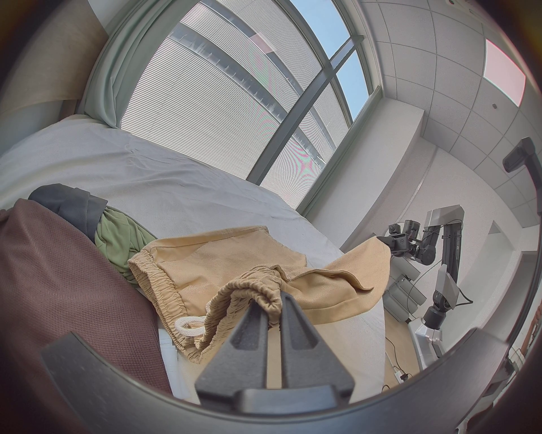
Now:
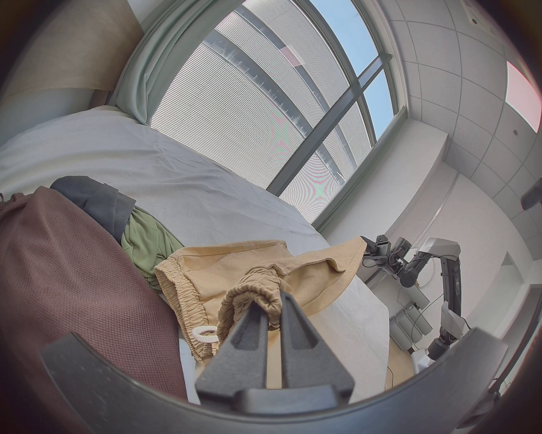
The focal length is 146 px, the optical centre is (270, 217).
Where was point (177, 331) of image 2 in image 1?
[156, 321]
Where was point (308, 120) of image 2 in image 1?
[283, 106]
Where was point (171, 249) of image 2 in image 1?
[143, 242]
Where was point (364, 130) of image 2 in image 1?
[340, 111]
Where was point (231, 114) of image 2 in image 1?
[201, 106]
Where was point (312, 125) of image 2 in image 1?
[287, 111]
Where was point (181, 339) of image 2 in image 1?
[161, 329]
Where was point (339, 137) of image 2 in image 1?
[316, 120]
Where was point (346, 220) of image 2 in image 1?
[329, 201]
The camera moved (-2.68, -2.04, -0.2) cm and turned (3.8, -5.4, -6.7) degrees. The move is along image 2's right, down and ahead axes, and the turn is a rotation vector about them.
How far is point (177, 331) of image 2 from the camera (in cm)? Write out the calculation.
Same point in image 1: (156, 321)
Lens distortion: too large to triangulate
Depth ≈ 13.0 cm
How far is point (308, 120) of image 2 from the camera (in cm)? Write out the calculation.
Same point in image 1: (283, 106)
Lens distortion: too large to triangulate
Depth ≈ 130.9 cm
